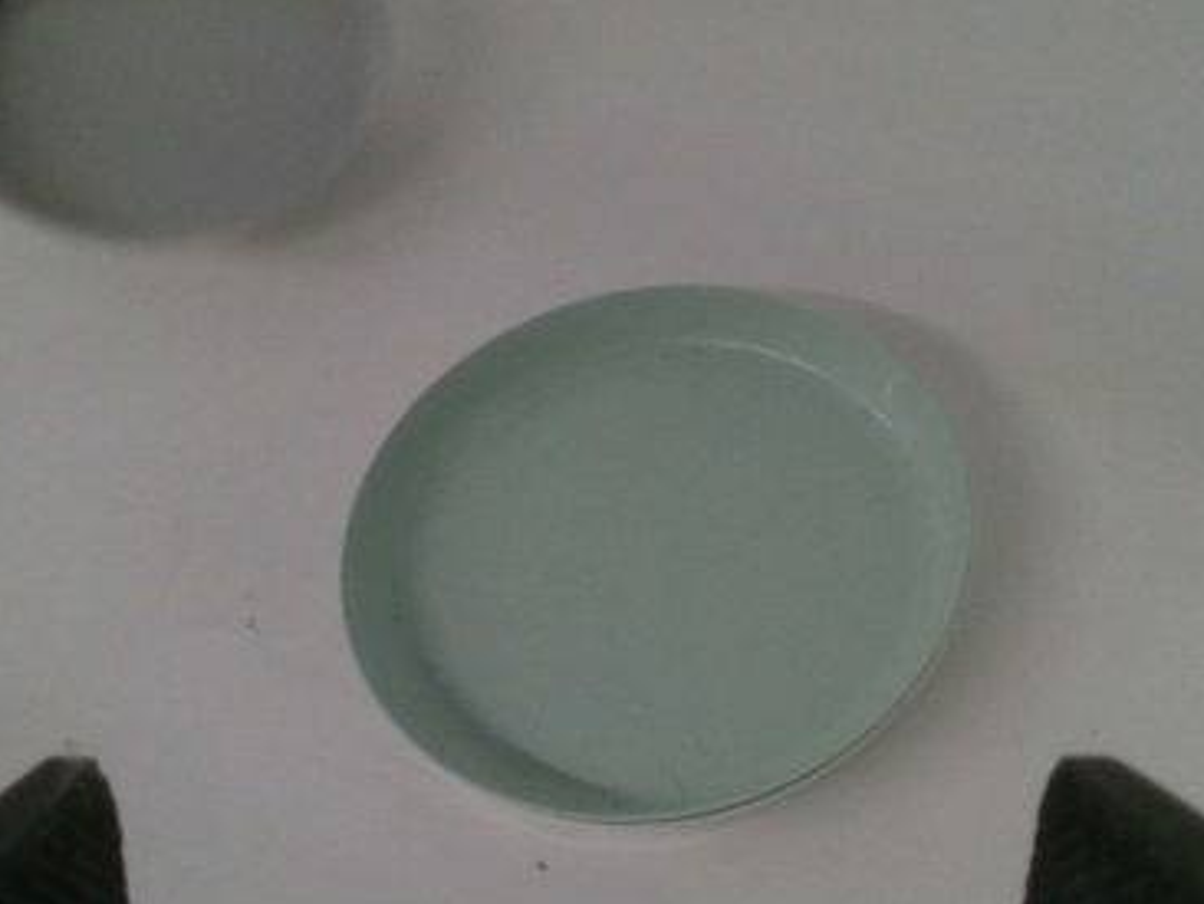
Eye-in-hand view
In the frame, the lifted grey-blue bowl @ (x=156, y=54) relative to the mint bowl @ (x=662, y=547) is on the left.
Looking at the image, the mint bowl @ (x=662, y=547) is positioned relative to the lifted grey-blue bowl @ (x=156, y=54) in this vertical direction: down.
